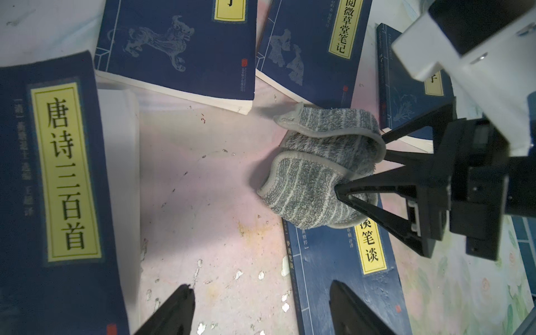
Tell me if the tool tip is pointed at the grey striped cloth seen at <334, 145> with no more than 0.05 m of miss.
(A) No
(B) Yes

A

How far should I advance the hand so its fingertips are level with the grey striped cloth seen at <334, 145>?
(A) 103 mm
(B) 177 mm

A

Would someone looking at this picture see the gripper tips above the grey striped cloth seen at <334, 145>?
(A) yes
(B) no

B

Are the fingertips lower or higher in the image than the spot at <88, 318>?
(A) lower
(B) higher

B

